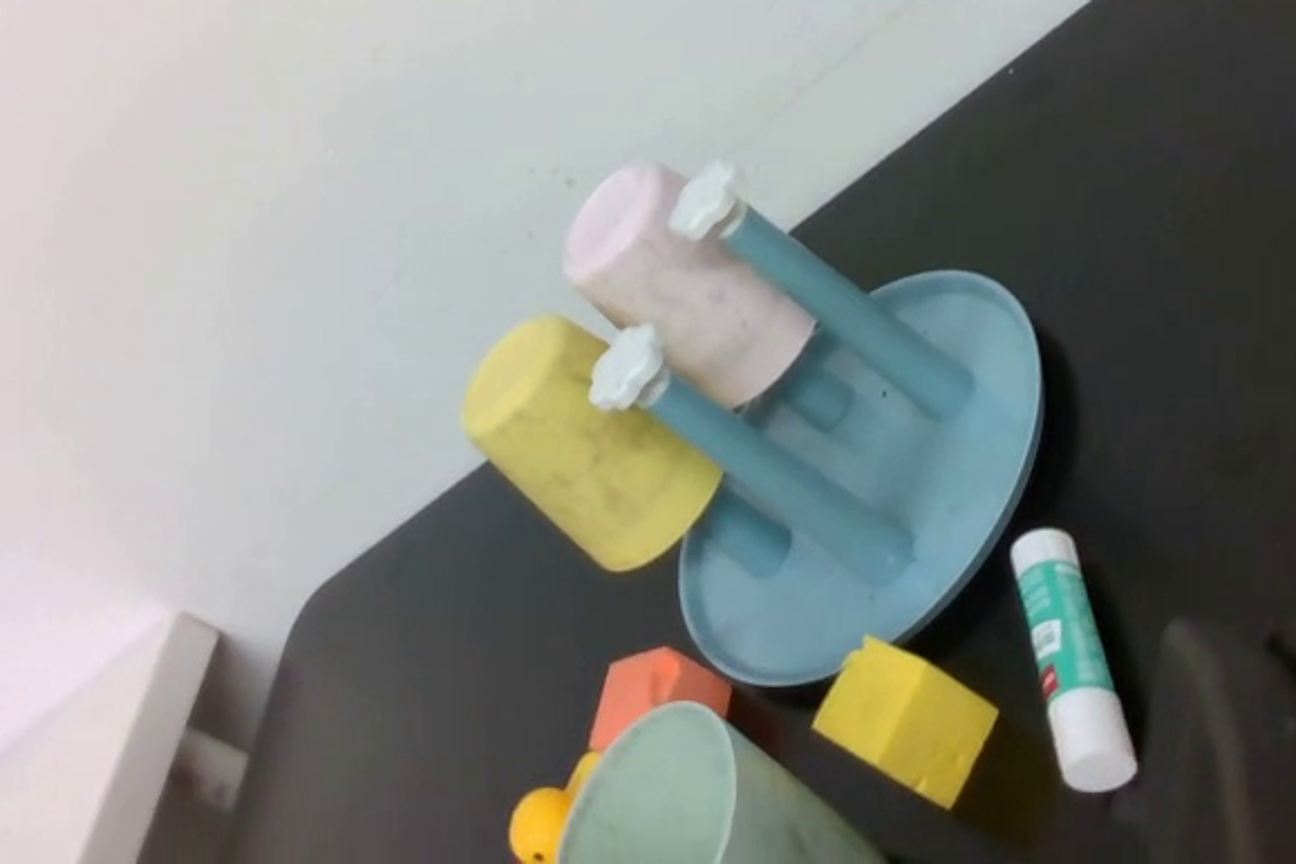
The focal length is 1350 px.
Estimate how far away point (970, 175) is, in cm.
50.7
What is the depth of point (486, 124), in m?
0.56
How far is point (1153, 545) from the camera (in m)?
0.35
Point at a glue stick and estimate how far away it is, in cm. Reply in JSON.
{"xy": [1068, 654], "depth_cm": 33.8}
